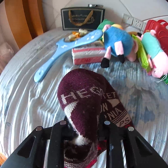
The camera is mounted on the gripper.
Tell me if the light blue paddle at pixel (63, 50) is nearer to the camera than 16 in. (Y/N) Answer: Y
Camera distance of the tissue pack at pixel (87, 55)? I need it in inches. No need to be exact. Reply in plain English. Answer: It's roughly 9 in from the lens.
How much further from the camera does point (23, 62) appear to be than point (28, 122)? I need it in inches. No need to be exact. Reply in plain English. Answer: Point (23, 62) is 5 in farther back.
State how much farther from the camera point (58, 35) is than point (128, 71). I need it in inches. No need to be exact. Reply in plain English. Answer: My estimate is 6 in.
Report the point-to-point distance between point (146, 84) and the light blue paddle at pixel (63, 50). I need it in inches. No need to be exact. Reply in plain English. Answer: The distance is about 13 in.
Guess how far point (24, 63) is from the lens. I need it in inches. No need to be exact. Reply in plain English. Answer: Around 11 in.
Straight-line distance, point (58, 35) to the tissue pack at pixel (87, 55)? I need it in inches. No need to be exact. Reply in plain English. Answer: ~13 in
